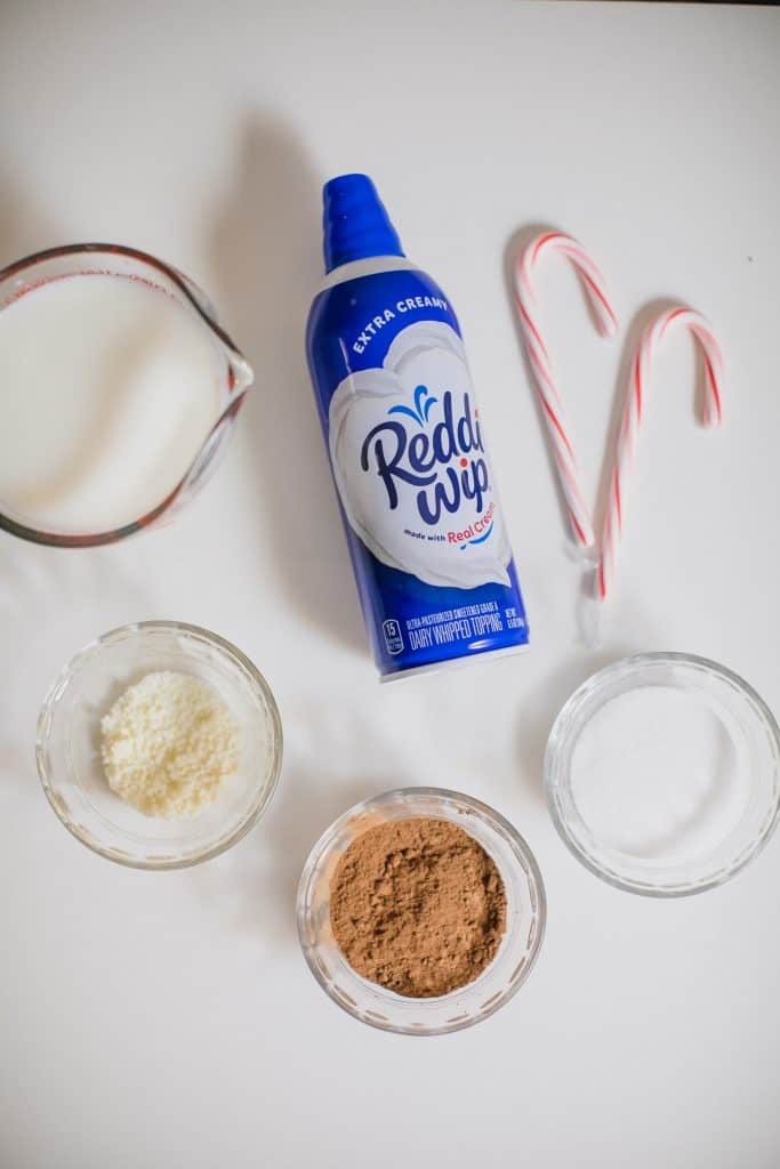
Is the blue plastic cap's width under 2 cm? No.
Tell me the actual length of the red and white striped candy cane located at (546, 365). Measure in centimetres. 14.0 cm.
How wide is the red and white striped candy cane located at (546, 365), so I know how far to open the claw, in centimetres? 4.1 cm.
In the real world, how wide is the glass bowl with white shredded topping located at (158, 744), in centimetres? 10.4 cm.
